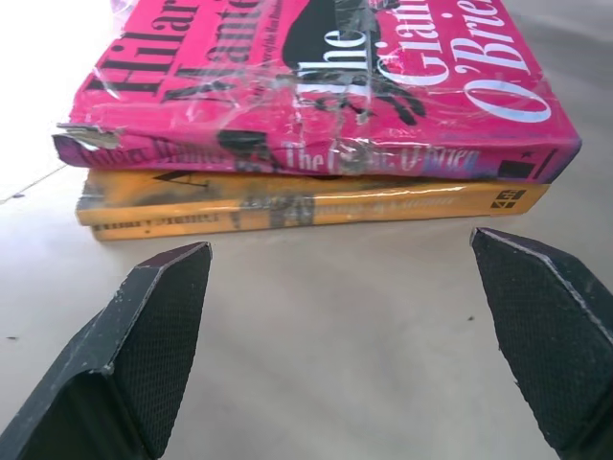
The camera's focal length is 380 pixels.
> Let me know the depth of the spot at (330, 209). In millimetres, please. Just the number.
161
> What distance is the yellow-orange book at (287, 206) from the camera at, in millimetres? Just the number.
157
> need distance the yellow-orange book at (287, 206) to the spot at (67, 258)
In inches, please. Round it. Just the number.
4
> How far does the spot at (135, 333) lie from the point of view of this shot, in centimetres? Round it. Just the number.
6
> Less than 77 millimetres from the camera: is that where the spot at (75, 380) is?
Yes.
